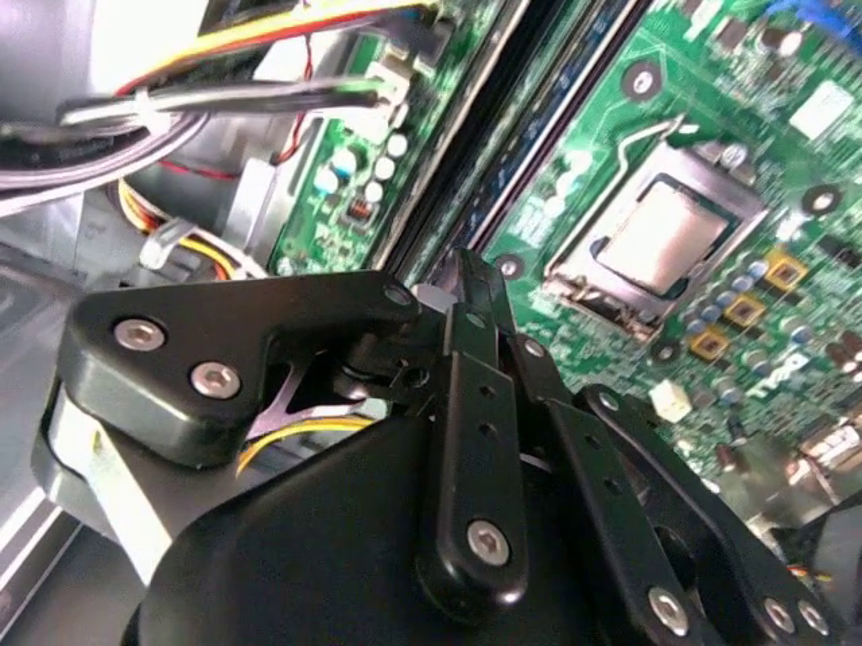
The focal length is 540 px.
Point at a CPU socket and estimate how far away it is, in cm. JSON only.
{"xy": [680, 214], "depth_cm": 17.7}
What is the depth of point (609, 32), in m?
0.153
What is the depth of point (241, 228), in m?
0.207
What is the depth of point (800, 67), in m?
0.155
